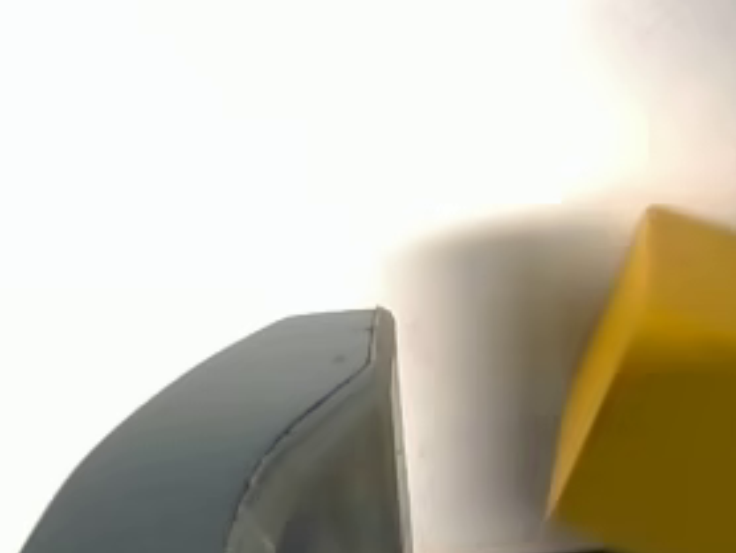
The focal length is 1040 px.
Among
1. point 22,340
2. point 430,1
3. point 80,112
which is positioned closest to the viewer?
point 430,1

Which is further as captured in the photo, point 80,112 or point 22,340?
point 22,340

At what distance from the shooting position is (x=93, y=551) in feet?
0.275

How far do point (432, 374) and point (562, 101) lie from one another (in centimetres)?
5.7

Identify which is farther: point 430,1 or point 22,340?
point 22,340

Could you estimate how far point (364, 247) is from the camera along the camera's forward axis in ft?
0.620

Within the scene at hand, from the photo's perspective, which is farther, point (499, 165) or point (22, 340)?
point (22, 340)

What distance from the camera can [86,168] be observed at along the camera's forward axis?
0.643ft

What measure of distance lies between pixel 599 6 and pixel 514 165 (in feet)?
0.092

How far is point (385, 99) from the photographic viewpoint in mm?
177

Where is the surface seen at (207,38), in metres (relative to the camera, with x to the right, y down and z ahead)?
(-0.027, -0.039, 0.180)

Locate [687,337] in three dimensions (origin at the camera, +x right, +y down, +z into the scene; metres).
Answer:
(0.042, 0.008, 0.135)

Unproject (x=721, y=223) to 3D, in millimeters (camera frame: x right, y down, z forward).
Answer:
(58, -8, 171)

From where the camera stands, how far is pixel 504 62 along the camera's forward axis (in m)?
0.170

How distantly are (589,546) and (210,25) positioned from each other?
0.122 m

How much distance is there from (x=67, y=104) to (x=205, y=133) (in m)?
0.026

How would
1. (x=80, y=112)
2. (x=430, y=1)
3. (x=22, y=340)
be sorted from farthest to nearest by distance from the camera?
1. (x=22, y=340)
2. (x=80, y=112)
3. (x=430, y=1)

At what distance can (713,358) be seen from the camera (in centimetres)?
13.4

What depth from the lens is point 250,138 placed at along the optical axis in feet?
0.609

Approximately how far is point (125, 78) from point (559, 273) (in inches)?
3.27

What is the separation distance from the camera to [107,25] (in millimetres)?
184

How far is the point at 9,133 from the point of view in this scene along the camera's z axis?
19.7 cm

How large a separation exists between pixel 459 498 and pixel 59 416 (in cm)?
8.8
